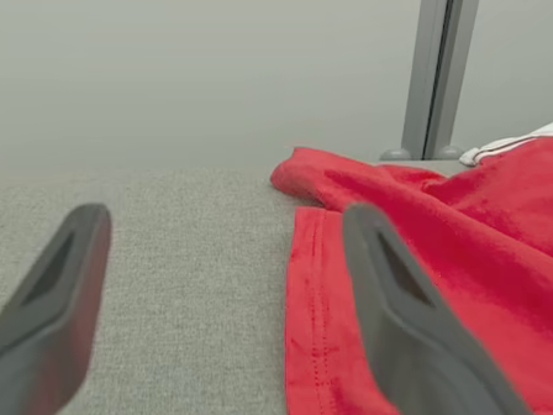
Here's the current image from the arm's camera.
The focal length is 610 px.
Q: What's the camera's distance to the point at x=469, y=37 in centimetres?
A: 70.5
Q: Next, the distance between the point at x=106, y=384 and the point at x=469, y=37. (in centimetres)
A: 60.4
Q: Find the distance between the point at x=32, y=393 and the point at x=138, y=219. (in centimetres)
A: 30.7
Q: the point at x=103, y=176 or the point at x=32, y=393 nearer to camera
A: point at x=32, y=393
Q: Can you measure the point at x=103, y=176 to the point at x=59, y=290 in centimetres?
A: 36.8
Q: I need to know which is nearer the camera, the point at x=373, y=32 or the point at x=106, y=384.
A: point at x=106, y=384
Q: Which is closer to the camera if you compare the point at x=59, y=290 and the point at x=138, y=219?
A: point at x=59, y=290
